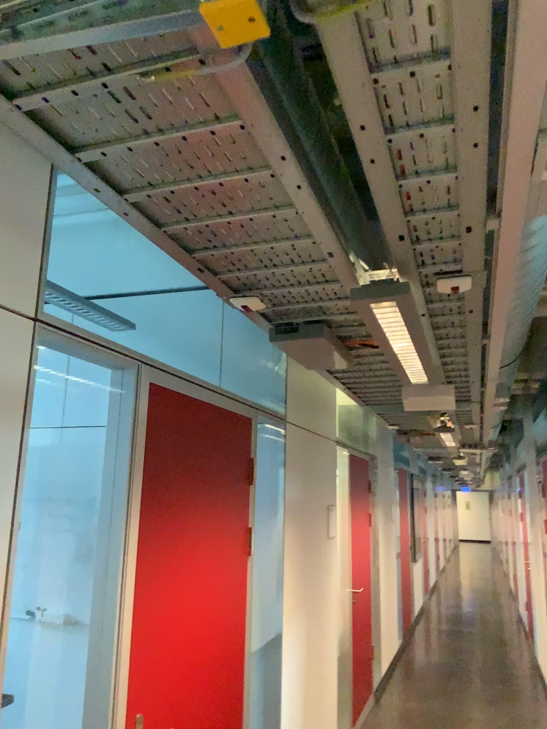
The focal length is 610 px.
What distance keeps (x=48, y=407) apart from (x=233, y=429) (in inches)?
63.7

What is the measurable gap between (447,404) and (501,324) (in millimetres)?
1252

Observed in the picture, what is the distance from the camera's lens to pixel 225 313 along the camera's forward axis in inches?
139

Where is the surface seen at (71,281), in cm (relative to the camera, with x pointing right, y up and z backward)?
(-128, 47, -384)

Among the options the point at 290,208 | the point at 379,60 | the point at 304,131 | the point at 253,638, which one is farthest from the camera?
the point at 253,638

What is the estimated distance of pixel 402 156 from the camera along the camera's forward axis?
1.04 meters

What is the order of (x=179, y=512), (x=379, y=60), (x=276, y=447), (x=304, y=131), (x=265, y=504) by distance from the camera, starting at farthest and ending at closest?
(x=276, y=447), (x=265, y=504), (x=179, y=512), (x=304, y=131), (x=379, y=60)

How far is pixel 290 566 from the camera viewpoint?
128 inches

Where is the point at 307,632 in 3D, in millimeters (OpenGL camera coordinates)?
(203, -1588, -3492)

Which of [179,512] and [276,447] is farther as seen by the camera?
[276,447]

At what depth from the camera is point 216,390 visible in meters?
2.41

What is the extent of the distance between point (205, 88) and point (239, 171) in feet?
0.76

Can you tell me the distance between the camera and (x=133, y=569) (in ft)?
5.82

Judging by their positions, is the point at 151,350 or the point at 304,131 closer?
the point at 304,131

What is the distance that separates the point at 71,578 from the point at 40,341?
247 centimetres

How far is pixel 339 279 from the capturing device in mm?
1609

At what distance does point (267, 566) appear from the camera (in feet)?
9.55

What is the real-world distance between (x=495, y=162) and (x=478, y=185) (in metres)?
0.07

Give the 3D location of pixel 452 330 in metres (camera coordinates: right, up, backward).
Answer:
(0.60, 0.09, -2.02)

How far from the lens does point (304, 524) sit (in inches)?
140

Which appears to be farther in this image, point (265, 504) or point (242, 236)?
point (265, 504)

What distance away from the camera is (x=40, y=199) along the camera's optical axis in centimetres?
138

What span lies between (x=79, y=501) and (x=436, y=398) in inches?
84.5
